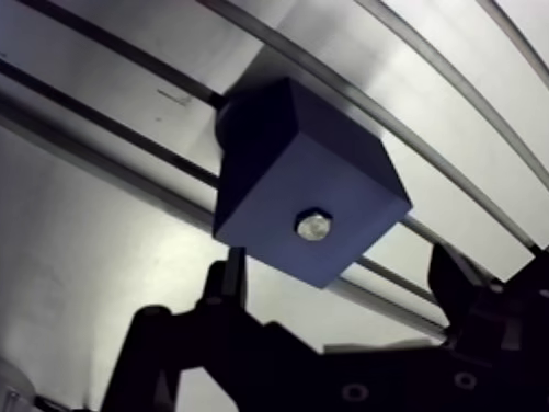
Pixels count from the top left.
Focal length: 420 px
Q: the depth at the slotted table seen at (482,132)?
A: 10.2 in.
Q: depth of the blue block seen at (275,164)
A: 7.4 in.
Q: Estimate how far from the lens the surface at (498,46) is.
A: 8.7 in.
Q: Which is nearest the camera out of the surface at (392,243) and the surface at (267,32)?
A: The surface at (267,32).
Q: Compute the norm of the vector from the slotted table seen at (482,132) to the blue block seen at (275,164).
A: 6.3 in.
Q: What's the range from the camera to the surface at (387,101)?
A: 9.6 in.
